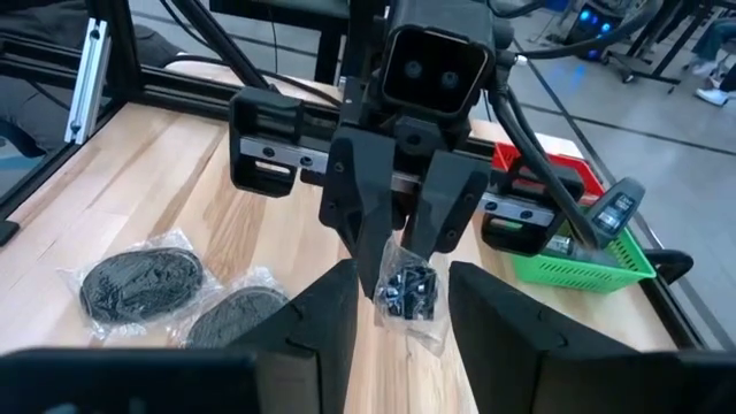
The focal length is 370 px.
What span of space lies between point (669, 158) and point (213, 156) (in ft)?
11.85

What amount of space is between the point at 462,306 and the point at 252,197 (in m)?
0.40

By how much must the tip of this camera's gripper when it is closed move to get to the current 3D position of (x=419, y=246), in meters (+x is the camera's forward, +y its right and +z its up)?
(0.047, 0.010, 0.003)

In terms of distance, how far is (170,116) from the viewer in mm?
525

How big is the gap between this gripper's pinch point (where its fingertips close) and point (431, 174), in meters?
0.08

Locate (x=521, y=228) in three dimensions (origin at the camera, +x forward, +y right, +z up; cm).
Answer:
(22.4, 9.2, -1.2)

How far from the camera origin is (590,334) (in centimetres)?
6.4

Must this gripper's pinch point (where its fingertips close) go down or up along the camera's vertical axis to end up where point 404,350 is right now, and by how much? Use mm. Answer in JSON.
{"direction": "down", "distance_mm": 116}

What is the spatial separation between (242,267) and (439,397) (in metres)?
0.23

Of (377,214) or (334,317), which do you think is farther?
(377,214)

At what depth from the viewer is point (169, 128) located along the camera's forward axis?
506 millimetres

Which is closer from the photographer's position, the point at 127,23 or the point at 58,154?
the point at 58,154

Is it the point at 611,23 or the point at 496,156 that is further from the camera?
the point at 611,23

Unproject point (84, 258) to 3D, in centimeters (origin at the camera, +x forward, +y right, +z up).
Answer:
(34.6, -26.6, -4.6)

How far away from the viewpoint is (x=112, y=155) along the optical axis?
0.45 metres

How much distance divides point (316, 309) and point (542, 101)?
139.23 inches

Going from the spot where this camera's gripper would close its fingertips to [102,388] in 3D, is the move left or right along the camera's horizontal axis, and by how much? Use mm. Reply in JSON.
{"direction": "left", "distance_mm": 37}

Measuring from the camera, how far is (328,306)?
0.07 m

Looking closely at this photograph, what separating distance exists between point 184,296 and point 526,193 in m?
0.30

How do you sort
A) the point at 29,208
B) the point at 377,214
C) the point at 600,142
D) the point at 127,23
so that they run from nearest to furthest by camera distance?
the point at 377,214 < the point at 29,208 < the point at 127,23 < the point at 600,142

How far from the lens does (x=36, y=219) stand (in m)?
0.36

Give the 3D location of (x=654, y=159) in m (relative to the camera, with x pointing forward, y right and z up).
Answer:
(2.876, 2.221, 0.383)

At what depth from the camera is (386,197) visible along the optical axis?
166mm

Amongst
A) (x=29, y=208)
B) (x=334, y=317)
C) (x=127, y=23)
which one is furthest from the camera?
(x=127, y=23)

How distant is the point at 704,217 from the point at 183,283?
10.284 ft

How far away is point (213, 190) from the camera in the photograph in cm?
44.3

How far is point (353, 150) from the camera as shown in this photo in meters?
0.17
